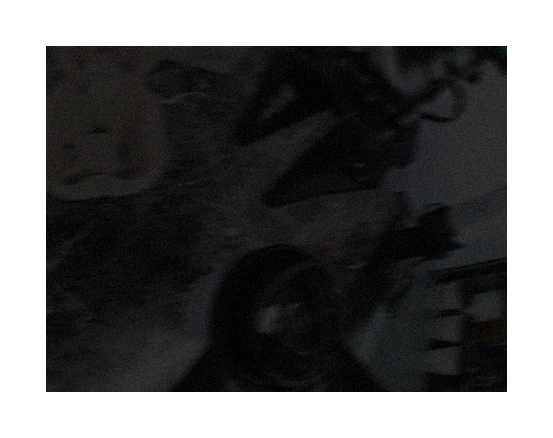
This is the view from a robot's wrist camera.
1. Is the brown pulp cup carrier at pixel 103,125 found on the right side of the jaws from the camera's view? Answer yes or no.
No.
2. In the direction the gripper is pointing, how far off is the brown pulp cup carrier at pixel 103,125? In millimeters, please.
132mm.
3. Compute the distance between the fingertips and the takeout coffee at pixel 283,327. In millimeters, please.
20mm.
